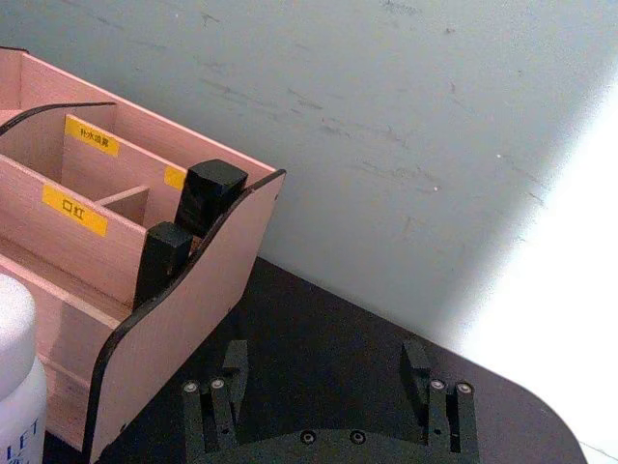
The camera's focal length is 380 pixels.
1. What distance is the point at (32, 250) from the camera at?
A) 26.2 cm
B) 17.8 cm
A
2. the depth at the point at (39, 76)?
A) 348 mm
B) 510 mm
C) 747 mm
A
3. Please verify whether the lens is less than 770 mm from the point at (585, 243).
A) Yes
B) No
A
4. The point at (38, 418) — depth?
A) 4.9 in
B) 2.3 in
A
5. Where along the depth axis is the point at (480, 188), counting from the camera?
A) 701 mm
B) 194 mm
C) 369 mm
C
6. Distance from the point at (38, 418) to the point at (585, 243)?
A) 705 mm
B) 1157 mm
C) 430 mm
C
